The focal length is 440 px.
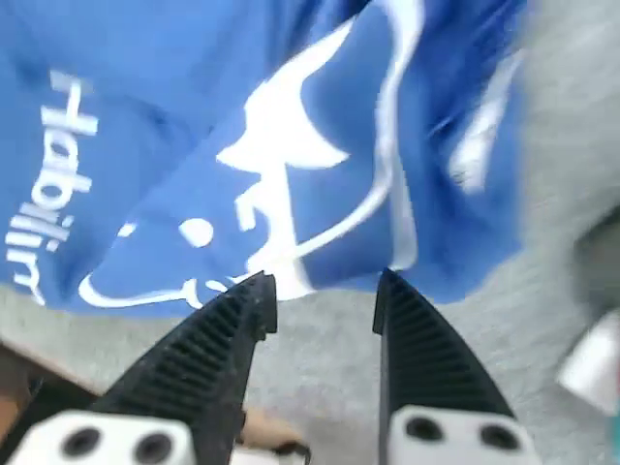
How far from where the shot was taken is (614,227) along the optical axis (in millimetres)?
181

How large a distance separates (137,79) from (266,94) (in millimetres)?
49

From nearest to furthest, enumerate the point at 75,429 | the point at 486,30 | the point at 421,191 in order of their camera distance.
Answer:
the point at 75,429 < the point at 486,30 < the point at 421,191

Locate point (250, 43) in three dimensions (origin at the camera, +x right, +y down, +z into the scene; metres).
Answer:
(-0.019, -0.066, 0.159)

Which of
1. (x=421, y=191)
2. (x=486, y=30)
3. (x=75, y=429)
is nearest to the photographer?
(x=75, y=429)

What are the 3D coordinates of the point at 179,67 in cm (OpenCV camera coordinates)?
(-4.6, -5.9, 16.4)

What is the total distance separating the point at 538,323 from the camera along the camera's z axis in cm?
22.5

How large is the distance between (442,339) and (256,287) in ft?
0.169

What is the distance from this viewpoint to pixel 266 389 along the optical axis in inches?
10.39

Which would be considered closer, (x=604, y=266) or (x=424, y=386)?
(x=424, y=386)

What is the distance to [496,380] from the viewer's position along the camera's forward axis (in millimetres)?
250

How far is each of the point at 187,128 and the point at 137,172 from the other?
0.033 metres

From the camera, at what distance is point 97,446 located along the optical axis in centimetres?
7.2

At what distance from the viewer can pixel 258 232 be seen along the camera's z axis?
7.55 inches

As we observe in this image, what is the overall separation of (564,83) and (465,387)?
0.428 feet

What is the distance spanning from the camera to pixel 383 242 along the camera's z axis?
0.191 metres

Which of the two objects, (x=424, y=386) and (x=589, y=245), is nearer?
(x=424, y=386)

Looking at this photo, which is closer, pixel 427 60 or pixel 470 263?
pixel 427 60

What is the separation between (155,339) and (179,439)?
0.187 metres

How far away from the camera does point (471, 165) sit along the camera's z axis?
0.589 feet

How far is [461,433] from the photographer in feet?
0.244

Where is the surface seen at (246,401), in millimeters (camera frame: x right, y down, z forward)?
(-36, 107, 270)

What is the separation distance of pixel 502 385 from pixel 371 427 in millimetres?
83
